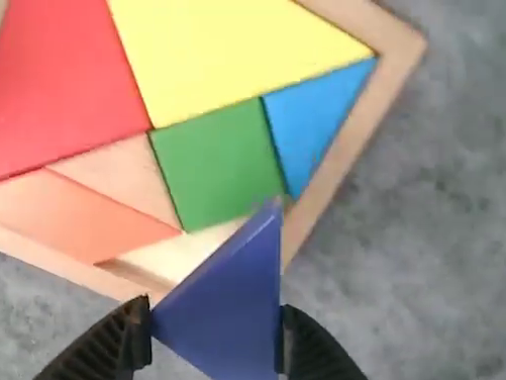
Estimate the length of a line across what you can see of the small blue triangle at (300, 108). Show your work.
Physical size ≈ 2.4 cm
Edges: (273, 93), (337, 130)
Size in the image = √((337 − 273)² + (130 − 93)²) = 74 px
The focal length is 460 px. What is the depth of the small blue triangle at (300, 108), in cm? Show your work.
Depth = focal length × physical size / size in the image = 460 × 2.4 / 74 = 14.9 cm
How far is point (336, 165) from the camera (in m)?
0.153
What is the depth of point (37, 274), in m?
0.178
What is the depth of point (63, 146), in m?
0.150
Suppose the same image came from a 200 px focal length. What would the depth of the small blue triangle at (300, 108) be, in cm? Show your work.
Depth = focal length × physical size / size in the image = 200 × 2.4 / 74 = 6.5 cm
